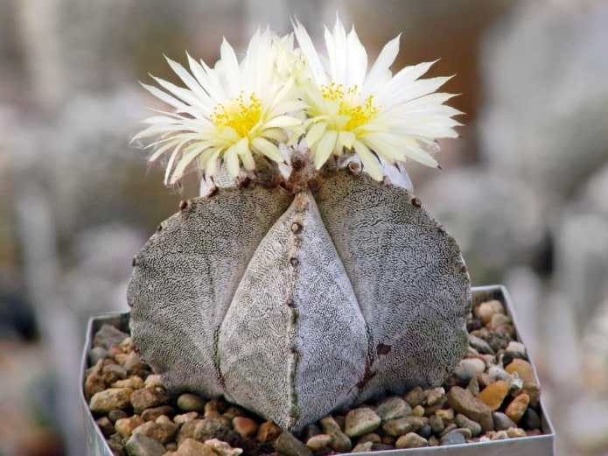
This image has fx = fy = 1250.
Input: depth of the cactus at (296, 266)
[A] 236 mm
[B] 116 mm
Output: A
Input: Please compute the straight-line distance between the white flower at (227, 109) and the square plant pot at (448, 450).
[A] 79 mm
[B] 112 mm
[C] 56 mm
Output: A
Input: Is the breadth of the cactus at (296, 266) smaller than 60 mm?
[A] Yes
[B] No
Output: B
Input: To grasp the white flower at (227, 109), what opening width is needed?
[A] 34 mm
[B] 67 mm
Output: A
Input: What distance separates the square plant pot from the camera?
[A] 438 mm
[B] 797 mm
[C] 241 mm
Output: C
